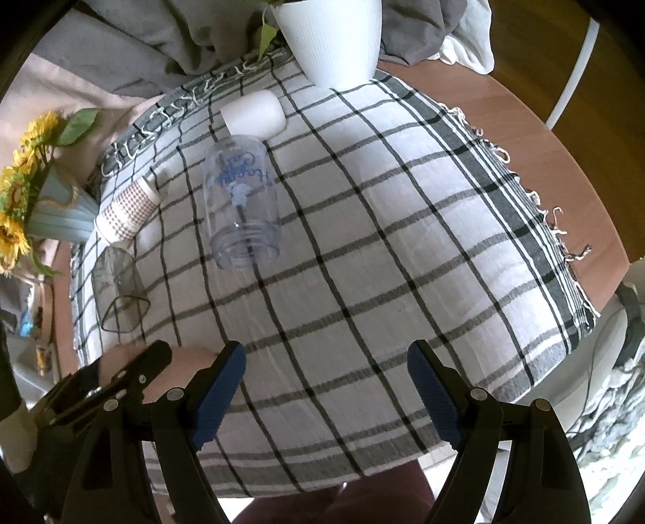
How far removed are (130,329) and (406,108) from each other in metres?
0.450

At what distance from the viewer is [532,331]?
0.167 meters

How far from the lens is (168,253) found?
0.257 m

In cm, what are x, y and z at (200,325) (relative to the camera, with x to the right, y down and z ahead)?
(-12.6, 4.9, 22.6)

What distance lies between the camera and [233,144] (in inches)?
7.59

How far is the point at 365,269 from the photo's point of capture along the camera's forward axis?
211 millimetres

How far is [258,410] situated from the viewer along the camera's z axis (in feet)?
0.642

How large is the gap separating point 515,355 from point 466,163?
0.200 m

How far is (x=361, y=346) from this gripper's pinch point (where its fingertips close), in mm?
75

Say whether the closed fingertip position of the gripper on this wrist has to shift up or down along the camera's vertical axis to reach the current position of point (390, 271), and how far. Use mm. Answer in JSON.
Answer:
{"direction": "up", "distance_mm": 41}

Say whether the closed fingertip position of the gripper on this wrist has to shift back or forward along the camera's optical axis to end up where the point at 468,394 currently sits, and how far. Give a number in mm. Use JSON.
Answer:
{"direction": "back", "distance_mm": 63}

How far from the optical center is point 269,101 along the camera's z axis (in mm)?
220

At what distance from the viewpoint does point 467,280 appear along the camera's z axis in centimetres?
19.1

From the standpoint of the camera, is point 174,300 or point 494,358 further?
point 174,300

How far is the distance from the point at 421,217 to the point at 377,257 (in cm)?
5.8

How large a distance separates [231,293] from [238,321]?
0.028m

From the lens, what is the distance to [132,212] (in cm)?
24.1

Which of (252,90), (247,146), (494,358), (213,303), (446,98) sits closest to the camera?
(494,358)

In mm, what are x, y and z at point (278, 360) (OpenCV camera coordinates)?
(-41, 72, 205)

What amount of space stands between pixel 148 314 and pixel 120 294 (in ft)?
0.175

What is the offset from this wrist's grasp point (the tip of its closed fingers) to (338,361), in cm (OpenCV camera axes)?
(0.9, 3.3, 6.7)

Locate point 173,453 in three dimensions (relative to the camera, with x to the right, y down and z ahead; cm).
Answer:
(-4.1, 4.7, 4.5)

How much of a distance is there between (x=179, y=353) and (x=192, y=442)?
170 millimetres

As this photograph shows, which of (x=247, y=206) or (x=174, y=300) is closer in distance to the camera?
(x=247, y=206)

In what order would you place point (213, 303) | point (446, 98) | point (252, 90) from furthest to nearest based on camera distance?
1. point (252, 90)
2. point (446, 98)
3. point (213, 303)

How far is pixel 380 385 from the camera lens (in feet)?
0.607

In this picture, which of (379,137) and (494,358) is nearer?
(494,358)
